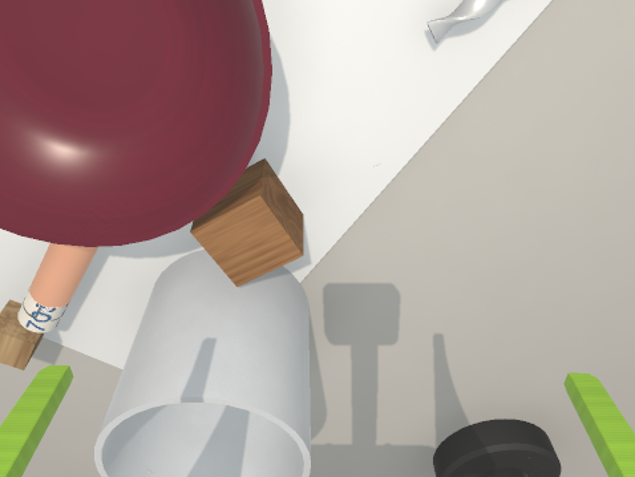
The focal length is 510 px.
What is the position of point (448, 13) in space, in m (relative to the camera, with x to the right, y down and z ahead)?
(0.054, -0.092, 0.212)

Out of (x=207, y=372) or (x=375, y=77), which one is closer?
(x=207, y=372)

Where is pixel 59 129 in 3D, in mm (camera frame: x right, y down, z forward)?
(-115, -48, 229)

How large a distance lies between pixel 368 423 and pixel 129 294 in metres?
0.192

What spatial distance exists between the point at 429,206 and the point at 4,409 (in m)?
0.314

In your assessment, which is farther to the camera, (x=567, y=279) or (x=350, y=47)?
(x=567, y=279)

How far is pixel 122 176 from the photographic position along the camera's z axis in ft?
0.759

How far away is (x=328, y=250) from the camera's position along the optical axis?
0.277 metres

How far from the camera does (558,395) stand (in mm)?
355

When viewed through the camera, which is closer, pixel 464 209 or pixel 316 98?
pixel 316 98

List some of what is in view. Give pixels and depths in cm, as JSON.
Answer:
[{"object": "mug", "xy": [214, 363], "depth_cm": 20.7}, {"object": "battery", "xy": [53, 286], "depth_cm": 25.9}, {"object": "cube", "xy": [253, 226], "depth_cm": 22.4}, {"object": "bowl", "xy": [116, 108], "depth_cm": 22.6}]

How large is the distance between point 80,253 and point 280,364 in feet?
0.372

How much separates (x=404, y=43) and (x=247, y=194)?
0.304 ft

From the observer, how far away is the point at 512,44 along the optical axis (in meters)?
0.219

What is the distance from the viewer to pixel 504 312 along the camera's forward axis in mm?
310

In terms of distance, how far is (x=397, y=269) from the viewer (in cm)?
28.9

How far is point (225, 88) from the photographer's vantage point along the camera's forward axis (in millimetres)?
209

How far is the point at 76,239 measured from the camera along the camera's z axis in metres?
0.218
